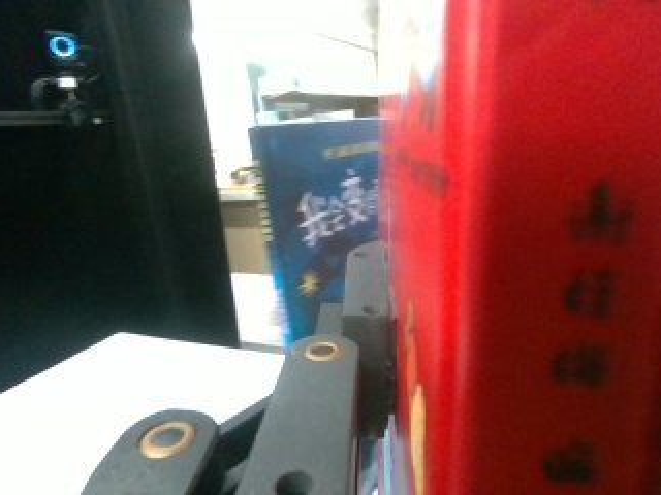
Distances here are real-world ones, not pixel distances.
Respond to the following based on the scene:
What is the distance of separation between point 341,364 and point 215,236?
1.639 m

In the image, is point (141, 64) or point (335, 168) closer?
point (335, 168)

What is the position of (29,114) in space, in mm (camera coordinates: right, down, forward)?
(-847, -378, 1340)

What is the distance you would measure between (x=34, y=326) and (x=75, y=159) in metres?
0.517

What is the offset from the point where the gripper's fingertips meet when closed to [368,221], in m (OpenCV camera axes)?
(0.012, -0.029, 0.241)

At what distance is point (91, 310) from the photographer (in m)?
1.516

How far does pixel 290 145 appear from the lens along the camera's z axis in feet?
0.901

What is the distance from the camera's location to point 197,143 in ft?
5.170

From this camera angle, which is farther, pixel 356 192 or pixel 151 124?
pixel 151 124

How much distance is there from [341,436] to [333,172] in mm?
263

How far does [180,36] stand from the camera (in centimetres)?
148.3

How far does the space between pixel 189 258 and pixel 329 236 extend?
1.489m

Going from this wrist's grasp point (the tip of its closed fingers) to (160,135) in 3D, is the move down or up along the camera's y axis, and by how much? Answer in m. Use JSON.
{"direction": "up", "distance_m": 0.394}

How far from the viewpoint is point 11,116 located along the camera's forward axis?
1299mm

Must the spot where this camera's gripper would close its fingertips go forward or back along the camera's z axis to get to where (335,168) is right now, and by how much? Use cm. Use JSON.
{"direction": "forward", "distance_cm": 20.4}

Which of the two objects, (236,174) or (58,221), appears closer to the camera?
(58,221)

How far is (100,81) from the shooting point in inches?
58.48

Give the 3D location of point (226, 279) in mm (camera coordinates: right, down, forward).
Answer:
(-383, 119, 1709)

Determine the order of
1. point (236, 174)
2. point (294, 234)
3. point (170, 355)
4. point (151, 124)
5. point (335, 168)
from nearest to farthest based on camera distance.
1. point (294, 234)
2. point (335, 168)
3. point (170, 355)
4. point (151, 124)
5. point (236, 174)

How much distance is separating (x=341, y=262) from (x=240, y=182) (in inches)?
67.51

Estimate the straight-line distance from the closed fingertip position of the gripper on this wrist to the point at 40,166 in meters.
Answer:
1.548

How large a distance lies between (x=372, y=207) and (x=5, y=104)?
1.370m

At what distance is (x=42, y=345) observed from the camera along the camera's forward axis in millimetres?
1383

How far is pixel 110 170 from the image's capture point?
5.134 feet

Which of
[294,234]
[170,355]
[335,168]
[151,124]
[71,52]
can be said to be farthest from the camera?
[151,124]

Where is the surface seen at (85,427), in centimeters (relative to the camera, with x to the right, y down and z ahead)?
(-26.7, 19.8, 51.1)

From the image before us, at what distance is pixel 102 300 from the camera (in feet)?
5.079
